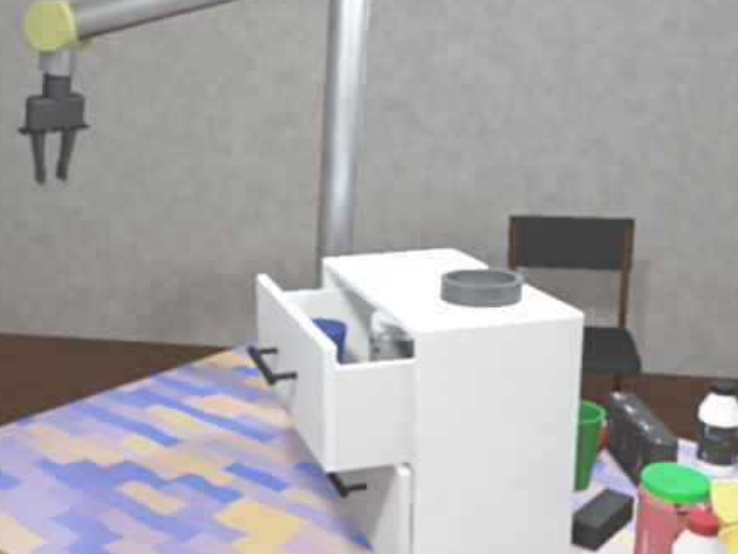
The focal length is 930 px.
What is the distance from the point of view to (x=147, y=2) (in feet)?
4.443

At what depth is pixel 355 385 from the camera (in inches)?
36.86

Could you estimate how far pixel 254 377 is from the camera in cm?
166.3

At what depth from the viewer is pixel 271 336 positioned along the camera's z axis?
1141mm

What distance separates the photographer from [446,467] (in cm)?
97.4

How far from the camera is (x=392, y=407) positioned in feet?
3.136

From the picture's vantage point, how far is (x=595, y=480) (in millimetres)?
1288

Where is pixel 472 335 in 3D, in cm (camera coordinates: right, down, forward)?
(10.2, 5.9, 94.8)

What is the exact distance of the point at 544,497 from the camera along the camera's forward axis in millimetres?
1023

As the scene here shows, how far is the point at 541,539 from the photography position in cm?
103.5
